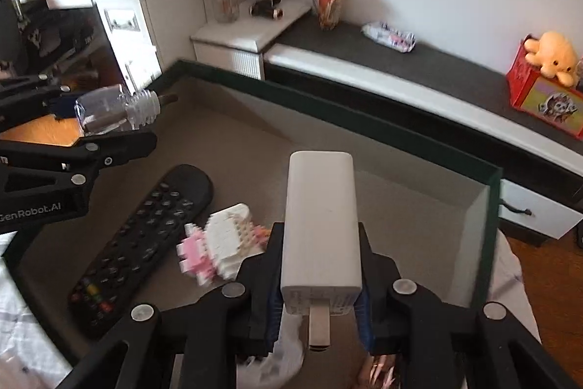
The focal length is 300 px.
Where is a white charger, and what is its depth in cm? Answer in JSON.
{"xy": [320, 271], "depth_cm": 7.8}
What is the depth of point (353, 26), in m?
1.054
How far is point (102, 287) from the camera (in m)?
0.151
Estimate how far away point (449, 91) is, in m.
0.828
